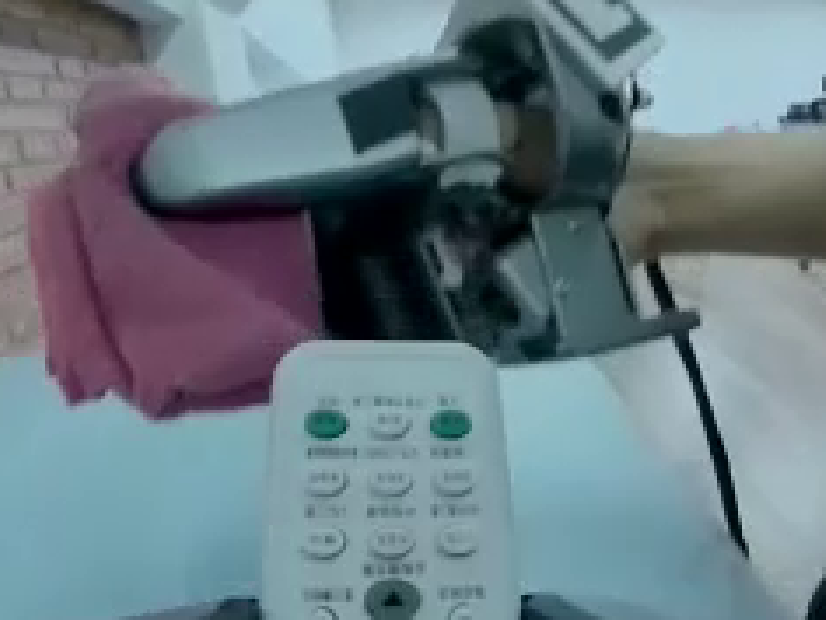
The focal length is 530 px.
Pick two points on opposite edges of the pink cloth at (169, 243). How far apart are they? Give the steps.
Real span ≈ 7.2 cm
Opposite edges: (33, 265), (306, 221)
Apparent span = √((306 − 33)² + (265 − 221)²) = 277 px
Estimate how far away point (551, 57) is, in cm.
13.8
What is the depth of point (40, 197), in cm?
12.2
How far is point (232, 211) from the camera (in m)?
0.132
